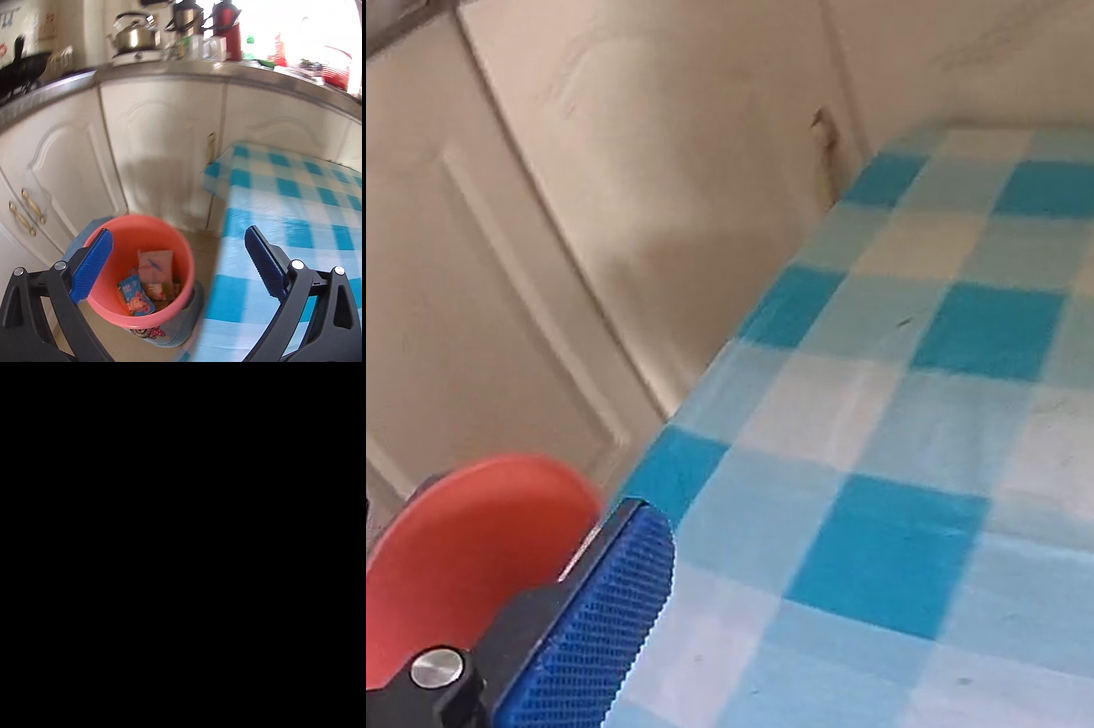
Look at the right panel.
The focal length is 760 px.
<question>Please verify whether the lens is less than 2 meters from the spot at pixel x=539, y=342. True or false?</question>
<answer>true</answer>
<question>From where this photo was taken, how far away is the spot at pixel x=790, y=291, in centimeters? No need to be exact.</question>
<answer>38 centimeters</answer>
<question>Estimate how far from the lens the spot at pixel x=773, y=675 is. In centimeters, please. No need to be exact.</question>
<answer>23 centimeters</answer>
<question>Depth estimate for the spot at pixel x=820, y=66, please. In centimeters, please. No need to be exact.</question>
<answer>49 centimeters</answer>
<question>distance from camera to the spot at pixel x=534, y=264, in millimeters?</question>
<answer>828 millimeters</answer>
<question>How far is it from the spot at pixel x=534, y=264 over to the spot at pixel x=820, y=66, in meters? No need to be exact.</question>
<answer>0.45 meters</answer>
